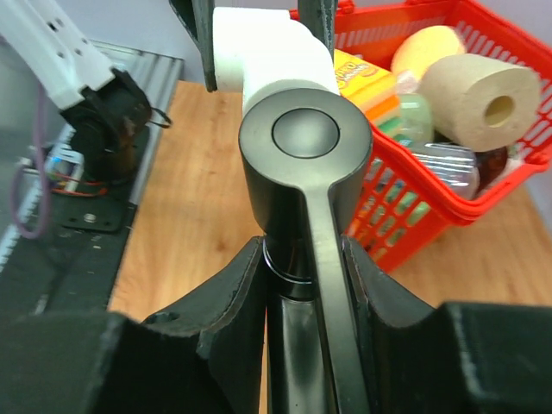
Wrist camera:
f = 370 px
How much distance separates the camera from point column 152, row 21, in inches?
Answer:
It's roughly 26.7 in from the lens.
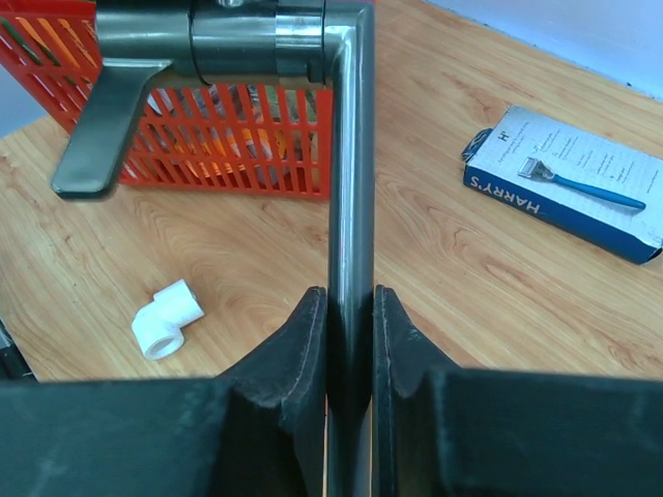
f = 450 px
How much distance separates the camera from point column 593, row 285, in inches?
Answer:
It's roughly 15.7 in from the lens.
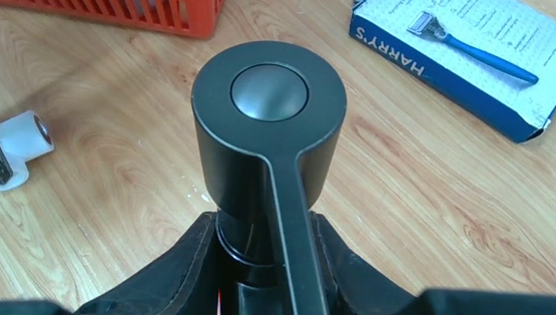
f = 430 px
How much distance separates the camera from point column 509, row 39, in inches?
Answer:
It's roughly 15.7 in from the lens.
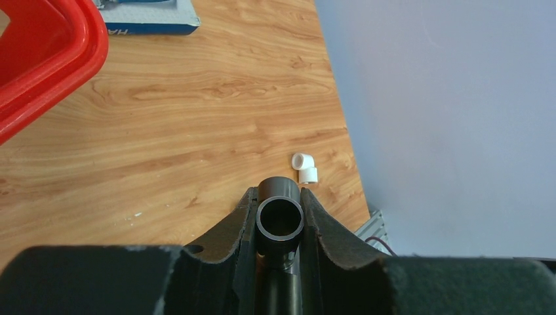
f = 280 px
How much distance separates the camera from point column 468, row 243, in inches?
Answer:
It's roughly 27.4 in from the lens.
